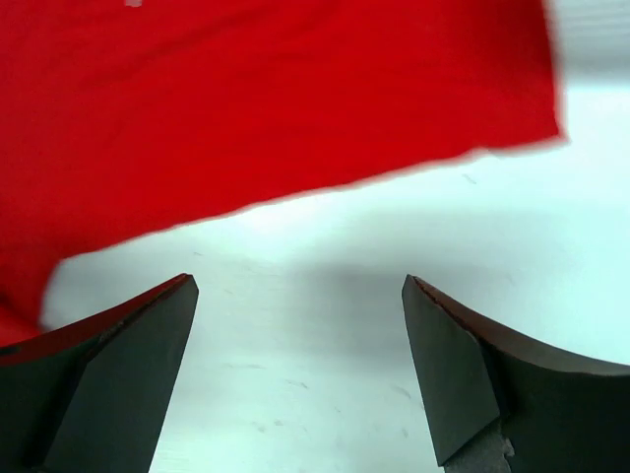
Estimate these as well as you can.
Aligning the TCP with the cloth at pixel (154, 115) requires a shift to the left.
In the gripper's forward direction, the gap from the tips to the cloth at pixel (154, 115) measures 6.1 inches.
